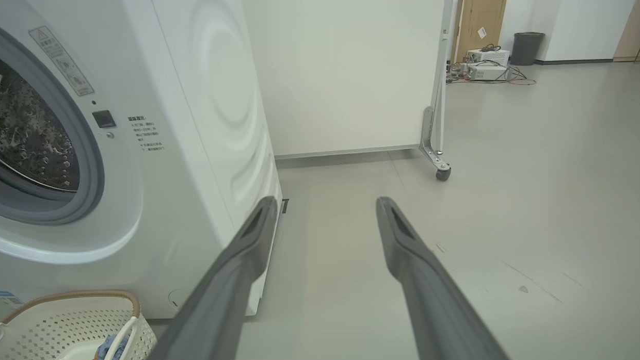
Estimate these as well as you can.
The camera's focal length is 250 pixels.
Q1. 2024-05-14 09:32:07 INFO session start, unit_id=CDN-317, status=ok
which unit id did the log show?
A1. CDN-317

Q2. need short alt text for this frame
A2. Gripper facing a white panel beside a front-load washer

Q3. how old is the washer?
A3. can't tell from the photo

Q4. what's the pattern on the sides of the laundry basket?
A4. It's covered in rows of small holes.

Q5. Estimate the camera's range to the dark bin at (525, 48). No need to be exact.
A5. 307 cm

